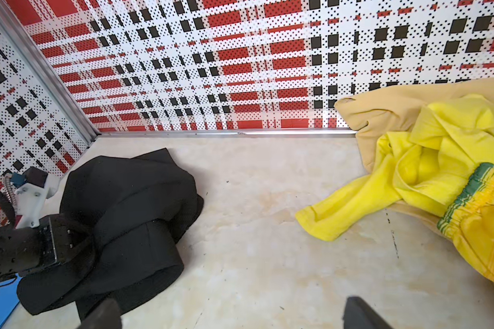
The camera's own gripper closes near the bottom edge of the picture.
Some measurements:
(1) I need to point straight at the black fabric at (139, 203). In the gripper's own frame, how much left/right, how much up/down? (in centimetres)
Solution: left: 14.6 centimeters; down: 15.2 centimeters
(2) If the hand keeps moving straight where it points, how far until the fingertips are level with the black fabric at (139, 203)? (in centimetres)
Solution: about 28.8 centimeters
